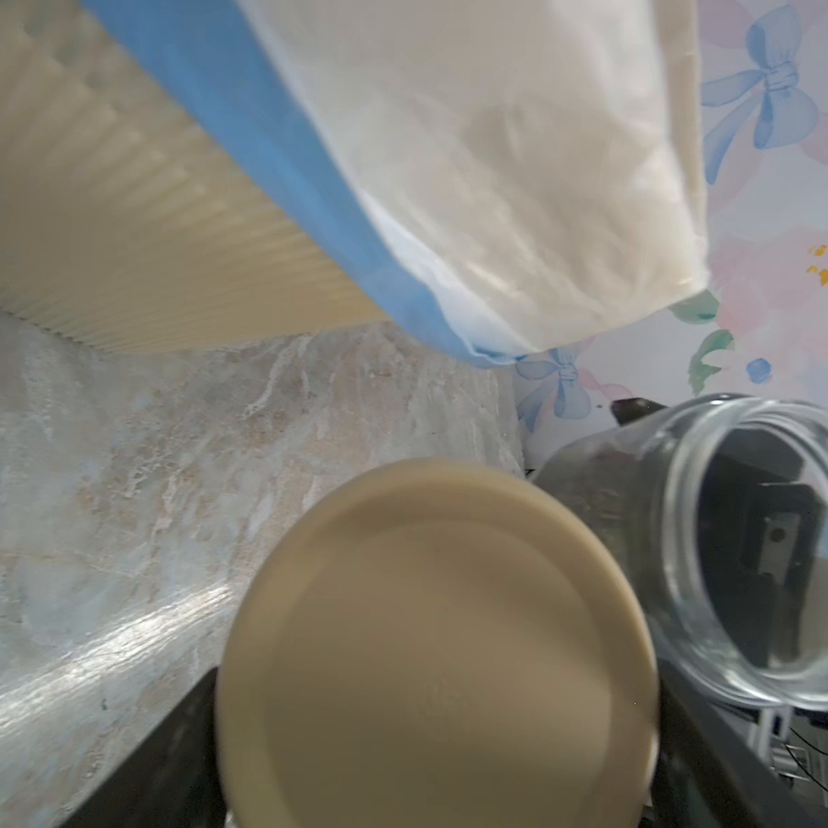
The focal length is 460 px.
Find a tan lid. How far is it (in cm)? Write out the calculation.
Location: (437, 677)
Opposite edges: (227, 644), (650, 644)
Size in pixels = 650 - 227 = 423 px
Physical size ≈ 7.3 cm
Distance from the camera = focal length · physical size / size in pixels = 460 · 7.3 / 423 = 7.9 cm
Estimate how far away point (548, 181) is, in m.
0.08
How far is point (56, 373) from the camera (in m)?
0.25
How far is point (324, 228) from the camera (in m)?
0.09
